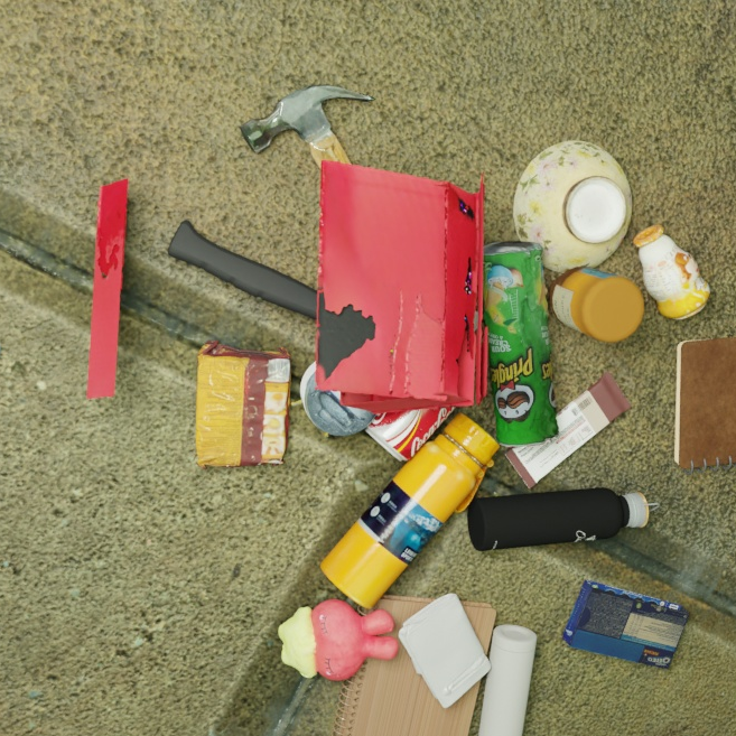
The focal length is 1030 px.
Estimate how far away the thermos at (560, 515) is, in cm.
120.8
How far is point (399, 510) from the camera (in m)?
1.110
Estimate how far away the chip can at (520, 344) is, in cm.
113.5
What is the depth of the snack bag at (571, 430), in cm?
121.0
